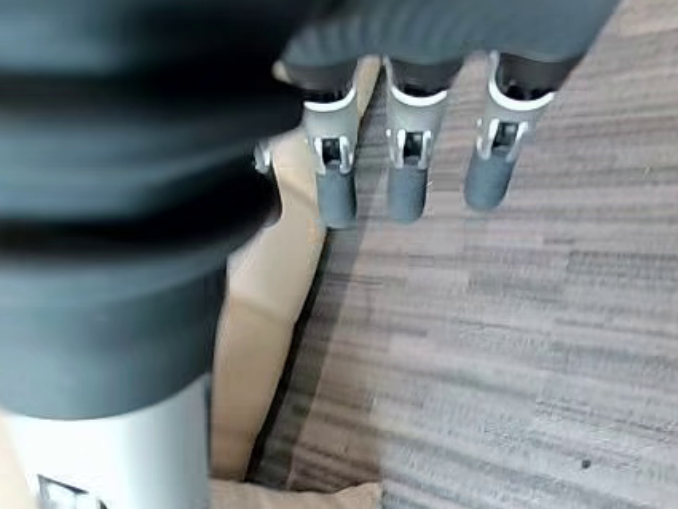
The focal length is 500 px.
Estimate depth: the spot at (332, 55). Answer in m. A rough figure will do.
Approximately 0.08 m.

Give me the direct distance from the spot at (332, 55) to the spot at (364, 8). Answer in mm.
Approximately 10 mm.

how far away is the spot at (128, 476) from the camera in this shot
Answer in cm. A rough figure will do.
Approximately 9 cm.

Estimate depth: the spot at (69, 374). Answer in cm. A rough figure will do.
Approximately 8 cm.

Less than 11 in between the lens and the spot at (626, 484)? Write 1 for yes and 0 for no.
0

